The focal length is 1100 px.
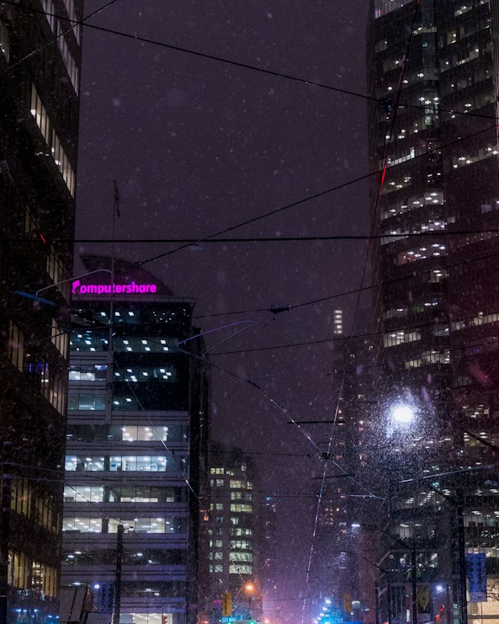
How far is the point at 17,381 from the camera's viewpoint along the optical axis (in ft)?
203

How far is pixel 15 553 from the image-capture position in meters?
60.5

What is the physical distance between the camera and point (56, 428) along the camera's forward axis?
2845 inches

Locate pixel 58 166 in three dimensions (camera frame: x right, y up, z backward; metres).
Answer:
(-12.28, 9.35, -71.84)

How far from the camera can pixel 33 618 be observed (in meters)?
65.5

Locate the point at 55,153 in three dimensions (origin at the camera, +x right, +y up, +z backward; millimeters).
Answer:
(-12387, 10115, -71568)

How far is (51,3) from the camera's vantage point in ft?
225

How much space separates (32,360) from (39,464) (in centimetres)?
662

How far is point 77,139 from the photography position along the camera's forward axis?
260 ft

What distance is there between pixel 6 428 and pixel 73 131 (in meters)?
26.2

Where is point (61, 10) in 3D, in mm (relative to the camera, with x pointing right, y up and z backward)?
(-11937, 19097, -71271)

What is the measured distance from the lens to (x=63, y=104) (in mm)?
73792

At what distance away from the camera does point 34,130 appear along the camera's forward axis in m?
65.5

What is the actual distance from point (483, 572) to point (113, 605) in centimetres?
3328

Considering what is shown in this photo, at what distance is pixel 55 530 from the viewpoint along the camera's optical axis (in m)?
72.6

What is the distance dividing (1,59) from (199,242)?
123ft
